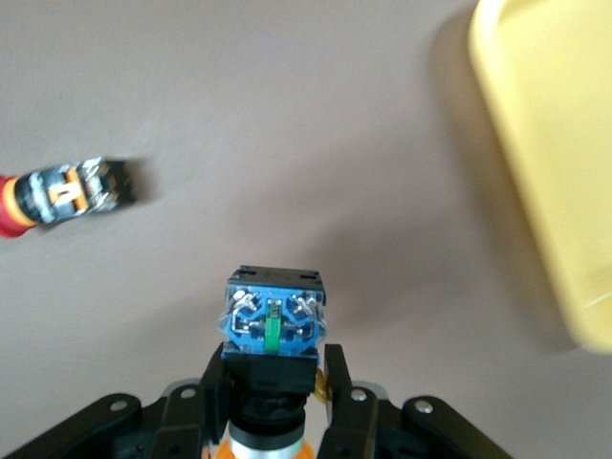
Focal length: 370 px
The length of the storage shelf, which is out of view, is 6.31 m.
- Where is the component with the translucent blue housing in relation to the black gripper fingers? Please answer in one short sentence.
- The component is between the black gripper fingers.
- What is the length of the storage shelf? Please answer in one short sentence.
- The storage shelf is 6.31 m long.
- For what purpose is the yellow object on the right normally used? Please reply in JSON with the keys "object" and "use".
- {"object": "yellow tray", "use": "holding or carrying items"}
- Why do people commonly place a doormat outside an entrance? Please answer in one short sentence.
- People place a doormat there so that visitors can wipe dirt from their shoes before entering.
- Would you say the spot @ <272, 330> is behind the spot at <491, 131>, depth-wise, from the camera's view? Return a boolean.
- false
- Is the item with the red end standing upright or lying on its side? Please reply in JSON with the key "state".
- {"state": "lying on its side"}
